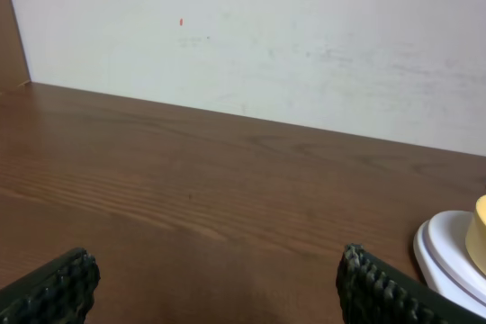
Straight-line range from the fingertips to the white digital scale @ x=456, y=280: 290 mm.
